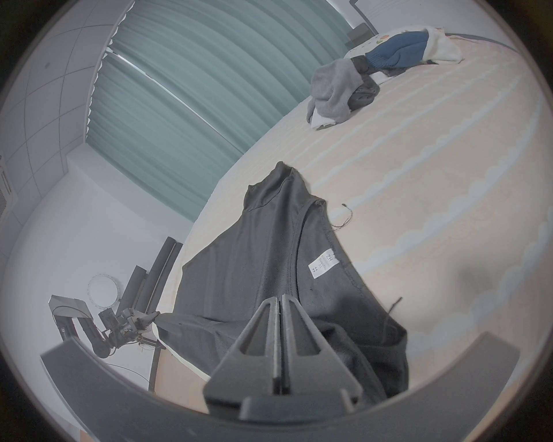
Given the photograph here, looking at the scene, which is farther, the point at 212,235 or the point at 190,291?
the point at 212,235

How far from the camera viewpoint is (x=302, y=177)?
0.280 m

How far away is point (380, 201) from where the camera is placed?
14.0cm

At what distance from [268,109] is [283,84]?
27.5 cm

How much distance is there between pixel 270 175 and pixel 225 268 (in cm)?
25.7

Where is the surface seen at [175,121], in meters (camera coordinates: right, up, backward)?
(-1.138, 1.130, -1.287)

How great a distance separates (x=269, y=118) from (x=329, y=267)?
1.554 metres

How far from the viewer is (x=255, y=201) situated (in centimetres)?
35.7

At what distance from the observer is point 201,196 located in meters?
2.077

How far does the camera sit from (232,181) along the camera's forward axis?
85.4cm

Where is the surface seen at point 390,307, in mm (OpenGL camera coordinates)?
(86, -65, -85)

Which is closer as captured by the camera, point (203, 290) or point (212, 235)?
point (203, 290)

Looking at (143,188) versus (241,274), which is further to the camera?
(143,188)

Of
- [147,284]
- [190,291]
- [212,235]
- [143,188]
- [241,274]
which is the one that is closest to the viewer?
[241,274]

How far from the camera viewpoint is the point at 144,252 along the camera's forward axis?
1.703 m

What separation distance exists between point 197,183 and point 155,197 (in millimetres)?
928

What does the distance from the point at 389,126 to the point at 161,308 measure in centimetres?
106.3

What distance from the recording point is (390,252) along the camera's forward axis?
0.108 m

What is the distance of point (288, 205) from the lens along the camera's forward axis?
0.801 feet

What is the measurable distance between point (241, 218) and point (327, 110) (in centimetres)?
33.2

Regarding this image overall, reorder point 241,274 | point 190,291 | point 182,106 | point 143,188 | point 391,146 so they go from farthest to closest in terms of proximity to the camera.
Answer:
point 143,188 > point 182,106 > point 190,291 > point 241,274 > point 391,146

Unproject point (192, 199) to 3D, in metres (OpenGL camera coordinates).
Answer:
(-1.316, 0.340, -2.141)

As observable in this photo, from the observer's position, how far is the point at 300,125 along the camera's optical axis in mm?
527
